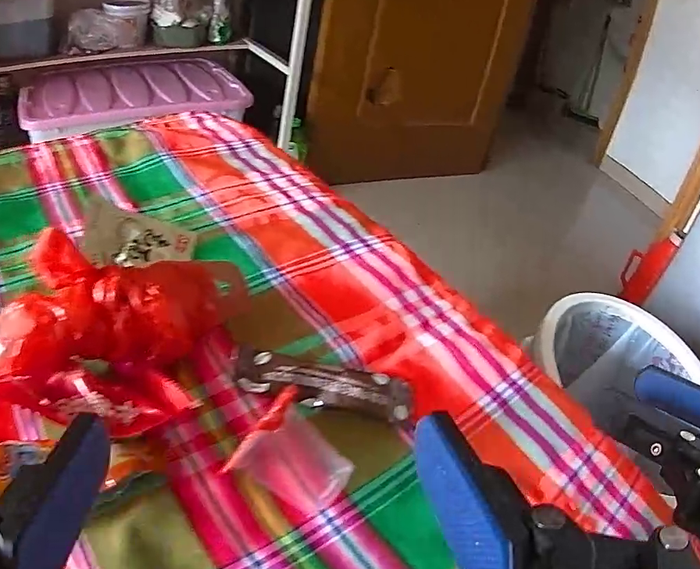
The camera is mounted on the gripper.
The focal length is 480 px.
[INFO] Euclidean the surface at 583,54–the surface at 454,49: 239.2 cm
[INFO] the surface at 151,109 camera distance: 89.4 cm
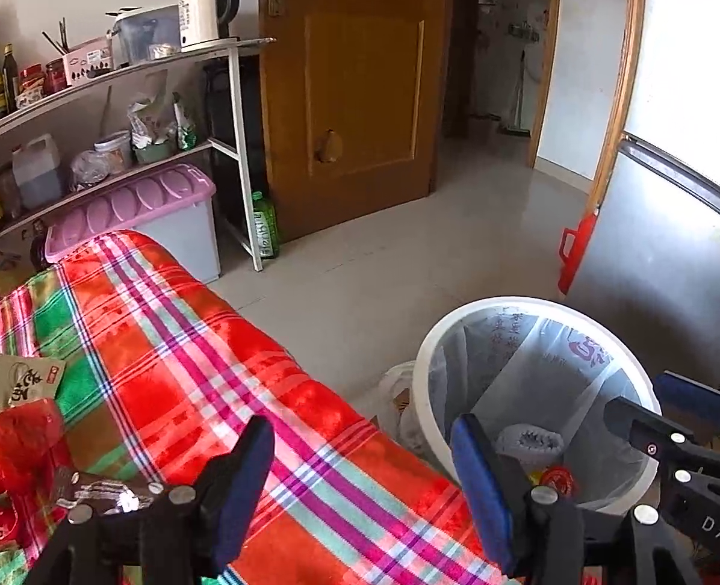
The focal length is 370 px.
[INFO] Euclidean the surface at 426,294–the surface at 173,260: 87.8 cm
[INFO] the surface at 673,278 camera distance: 47.7 cm
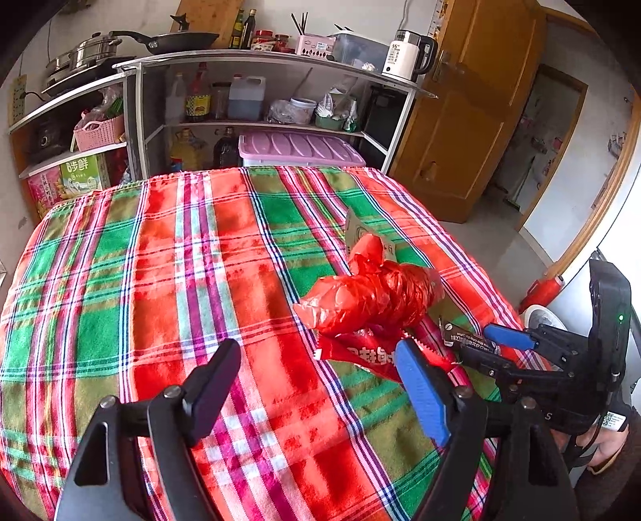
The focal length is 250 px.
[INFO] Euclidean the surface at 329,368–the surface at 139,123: 92.2 cm
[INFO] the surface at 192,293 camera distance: 16.6 cm
